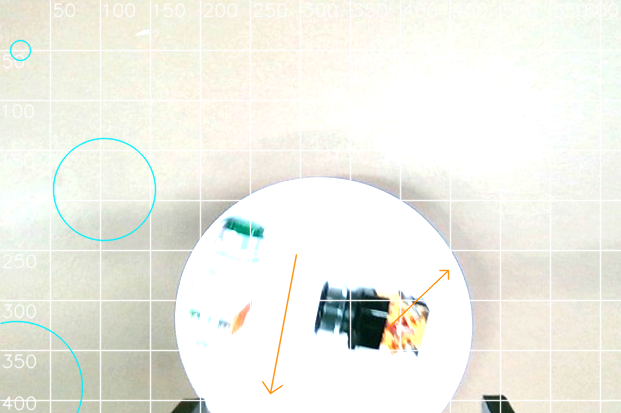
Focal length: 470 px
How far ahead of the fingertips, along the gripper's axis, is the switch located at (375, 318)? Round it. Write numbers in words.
eleven centimetres
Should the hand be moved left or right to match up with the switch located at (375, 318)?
right
